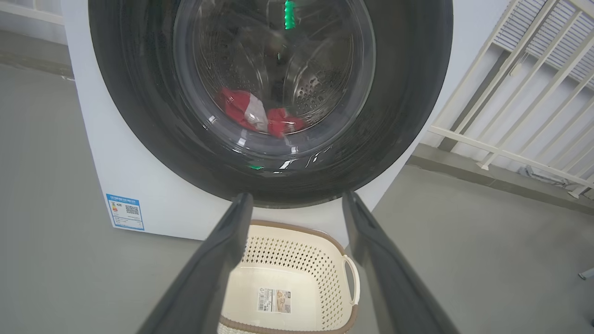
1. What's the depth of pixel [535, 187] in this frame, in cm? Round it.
164 centimetres
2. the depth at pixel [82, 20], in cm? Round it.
29 centimetres
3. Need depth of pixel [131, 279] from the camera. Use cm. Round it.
50 centimetres
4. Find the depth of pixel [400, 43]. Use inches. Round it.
12 inches
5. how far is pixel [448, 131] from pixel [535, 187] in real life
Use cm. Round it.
83 centimetres
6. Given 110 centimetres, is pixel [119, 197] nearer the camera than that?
yes
